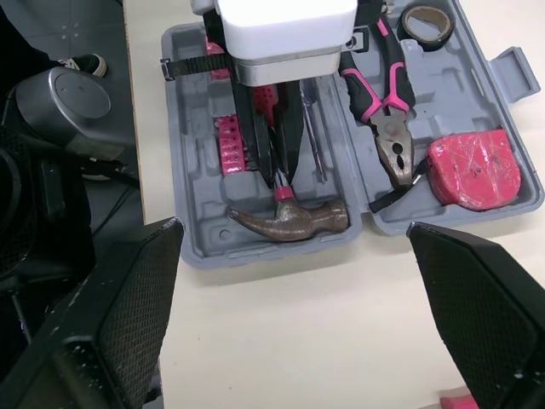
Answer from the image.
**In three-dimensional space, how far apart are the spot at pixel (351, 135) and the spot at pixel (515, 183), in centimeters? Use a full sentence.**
The spot at pixel (515, 183) lies at a distance from the spot at pixel (351, 135) of about 11.5 centimeters.

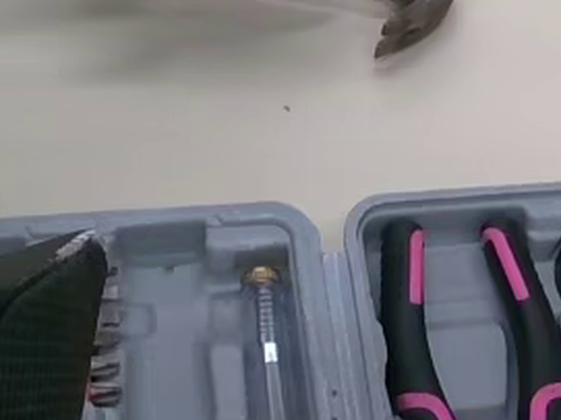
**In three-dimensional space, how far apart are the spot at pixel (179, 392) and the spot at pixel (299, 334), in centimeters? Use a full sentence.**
The spot at pixel (299, 334) lies at a distance from the spot at pixel (179, 392) of about 3.9 centimeters.

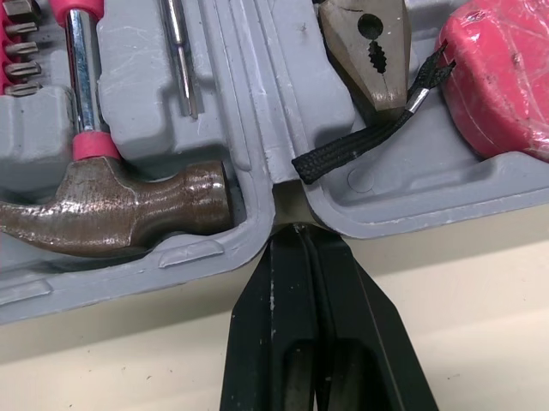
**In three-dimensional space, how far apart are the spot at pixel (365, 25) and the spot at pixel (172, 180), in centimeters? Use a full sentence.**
The spot at pixel (172, 180) lies at a distance from the spot at pixel (365, 25) of about 7.3 centimeters.

